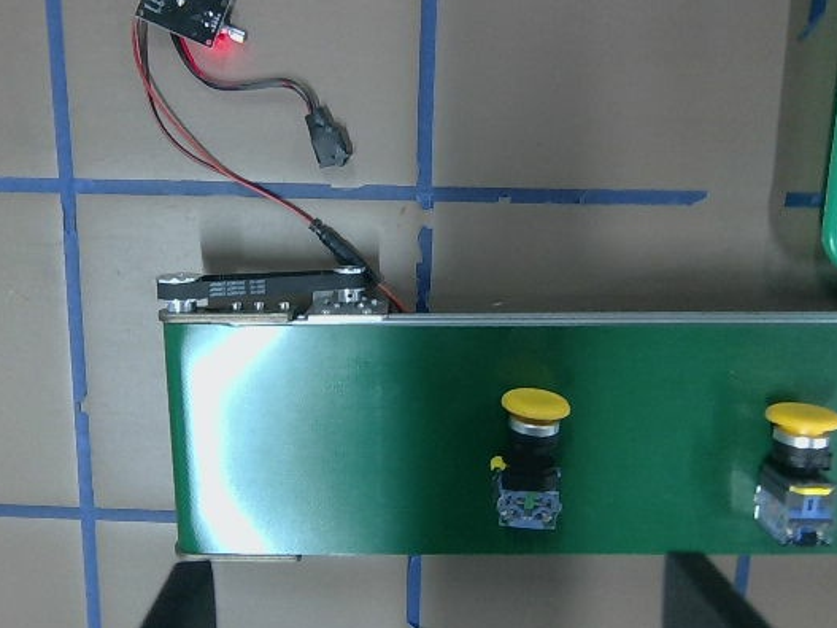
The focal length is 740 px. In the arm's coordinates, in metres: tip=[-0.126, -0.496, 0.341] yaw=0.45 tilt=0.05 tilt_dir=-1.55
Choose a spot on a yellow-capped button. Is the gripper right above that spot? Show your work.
Yellow-capped button: pixel (801, 420)
Going straight down, the gripper lands at: (410, 330)
Gap right in the picture ≈ 0.222 m
Gap up in the picture ≈ -0.053 m
Picture right, in the arm's axes = (cos(yaw), sin(yaw)) = (cos(0.45), sin(0.45)) = (0.900, 0.435)
Picture up, in the arm's axes = (-sin(yaw), cos(yaw)) = (-0.435, 0.900)
Move = gap right × picture right + gap up × picture up = 0.222 × (0.900, 0.435) + (-0.053) × (-0.435, 0.900) = (0.223, 0.049) m
Goal = tip + move = (-0.126, -0.496) + (0.223, 0.049) = (0.097, -0.447) m
Length of the move = √(0.223² + 0.049²) = 0.228 m
Lined up (within 0.02 m)? 0.228 ≥ 0.02, so no
